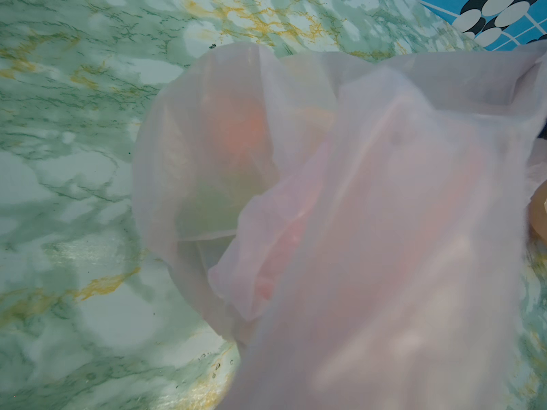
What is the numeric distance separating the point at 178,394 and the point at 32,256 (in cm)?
12.8

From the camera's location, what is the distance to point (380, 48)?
1.092 feet

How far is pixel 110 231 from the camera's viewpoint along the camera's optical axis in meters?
0.166

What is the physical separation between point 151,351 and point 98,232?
0.086 m

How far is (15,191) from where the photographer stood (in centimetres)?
14.8

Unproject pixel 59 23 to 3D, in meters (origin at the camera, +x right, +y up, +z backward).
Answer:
(-0.163, 0.129, -0.169)

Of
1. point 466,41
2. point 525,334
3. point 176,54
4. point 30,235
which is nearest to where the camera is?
point 30,235

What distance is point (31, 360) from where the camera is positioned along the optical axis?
0.467 ft

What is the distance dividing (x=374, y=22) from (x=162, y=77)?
1.081 feet

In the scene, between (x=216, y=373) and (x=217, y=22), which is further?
(x=217, y=22)

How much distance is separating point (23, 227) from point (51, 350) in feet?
0.237

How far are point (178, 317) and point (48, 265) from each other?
0.088 meters

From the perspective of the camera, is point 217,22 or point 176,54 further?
point 217,22

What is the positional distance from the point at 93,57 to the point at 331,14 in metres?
0.288

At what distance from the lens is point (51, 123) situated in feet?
0.524

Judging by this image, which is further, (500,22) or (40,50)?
(500,22)

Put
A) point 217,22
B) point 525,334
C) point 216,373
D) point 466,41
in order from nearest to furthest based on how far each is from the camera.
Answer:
point 216,373 < point 217,22 < point 525,334 < point 466,41

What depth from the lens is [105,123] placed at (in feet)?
0.567

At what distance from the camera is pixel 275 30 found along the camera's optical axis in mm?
254

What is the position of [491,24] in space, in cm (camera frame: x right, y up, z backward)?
(50.3, 38.9, -49.5)

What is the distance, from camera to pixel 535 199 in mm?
400

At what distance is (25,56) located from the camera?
15.8cm

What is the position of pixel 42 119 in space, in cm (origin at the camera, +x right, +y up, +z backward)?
(-16.0, 5.6, -15.8)
